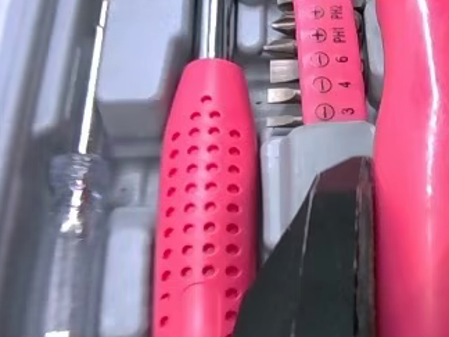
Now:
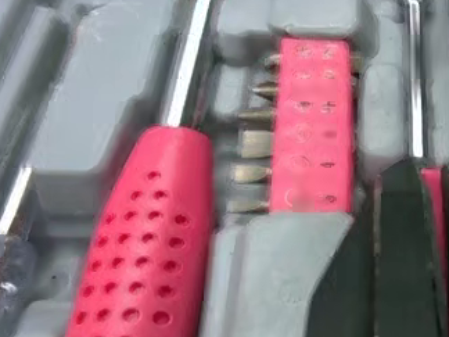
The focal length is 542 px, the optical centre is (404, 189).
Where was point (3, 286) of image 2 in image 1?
[94, 194]
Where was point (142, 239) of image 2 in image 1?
[207, 149]
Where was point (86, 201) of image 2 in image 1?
[149, 124]
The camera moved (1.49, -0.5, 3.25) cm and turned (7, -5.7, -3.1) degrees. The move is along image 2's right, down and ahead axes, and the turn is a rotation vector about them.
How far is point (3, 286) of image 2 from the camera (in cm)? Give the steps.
Same point in image 1: (94, 194)
Lens distortion: too large to triangulate
Depth: about 10.3 cm
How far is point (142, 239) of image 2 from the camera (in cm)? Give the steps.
Same point in image 1: (207, 149)
Lens distortion: small
With the camera's turn undone = (207, 149) rotated by (-7, 5.7, 3.1) degrees = (267, 207)
Shift in x = 267 - 142 = 125 px
Pixels from centre = 267 - 404 = -137 px
Depth = (focal length * move right - pixels from centre * move ahead) / shift = (542 * 1.49 - (-137) * 3.25) / 125 = (807.58 - (-445.25)) / 125 = 1252.83 / 125 = 10.0 cm
